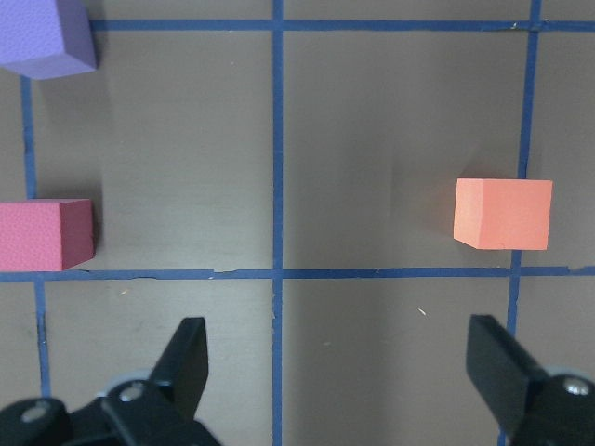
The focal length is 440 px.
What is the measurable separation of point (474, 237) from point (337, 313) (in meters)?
0.153

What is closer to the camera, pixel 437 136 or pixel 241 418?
pixel 437 136

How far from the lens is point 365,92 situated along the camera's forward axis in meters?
0.414

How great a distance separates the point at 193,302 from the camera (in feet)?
1.438

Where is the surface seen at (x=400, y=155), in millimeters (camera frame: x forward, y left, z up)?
(423, -92, 64)

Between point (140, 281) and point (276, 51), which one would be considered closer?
point (276, 51)

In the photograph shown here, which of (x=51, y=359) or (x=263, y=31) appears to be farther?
(x=51, y=359)

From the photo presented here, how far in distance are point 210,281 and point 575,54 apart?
1.367 feet

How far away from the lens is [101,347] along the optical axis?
0.443 m

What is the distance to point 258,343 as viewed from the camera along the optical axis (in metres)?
0.445

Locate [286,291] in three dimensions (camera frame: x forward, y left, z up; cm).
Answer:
(43.8, 1.9, -7.1)

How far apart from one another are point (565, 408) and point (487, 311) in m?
0.380

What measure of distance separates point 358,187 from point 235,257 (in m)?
0.140

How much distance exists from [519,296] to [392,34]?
289 millimetres

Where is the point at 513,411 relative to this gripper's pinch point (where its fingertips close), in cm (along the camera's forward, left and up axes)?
(-4.8, -4.2, -1.0)

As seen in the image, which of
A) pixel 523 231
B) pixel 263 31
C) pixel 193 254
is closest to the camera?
pixel 523 231

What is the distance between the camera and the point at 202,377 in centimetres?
13.8

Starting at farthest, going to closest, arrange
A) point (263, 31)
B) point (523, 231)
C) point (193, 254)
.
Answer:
point (193, 254)
point (263, 31)
point (523, 231)

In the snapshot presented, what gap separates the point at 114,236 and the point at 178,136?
0.386 feet

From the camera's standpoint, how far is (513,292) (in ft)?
1.453

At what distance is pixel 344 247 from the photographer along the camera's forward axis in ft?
1.422

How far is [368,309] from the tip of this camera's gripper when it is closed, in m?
0.292

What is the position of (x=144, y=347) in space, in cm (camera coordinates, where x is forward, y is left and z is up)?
(44.4, 16.4, -12.9)

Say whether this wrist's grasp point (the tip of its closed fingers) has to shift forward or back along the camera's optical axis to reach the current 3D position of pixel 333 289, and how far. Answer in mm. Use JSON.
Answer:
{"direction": "forward", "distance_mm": 280}

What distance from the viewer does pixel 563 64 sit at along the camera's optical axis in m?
0.414

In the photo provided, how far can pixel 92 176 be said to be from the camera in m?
0.420

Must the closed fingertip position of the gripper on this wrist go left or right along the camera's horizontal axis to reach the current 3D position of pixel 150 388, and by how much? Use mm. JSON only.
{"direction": "left", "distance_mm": 48}
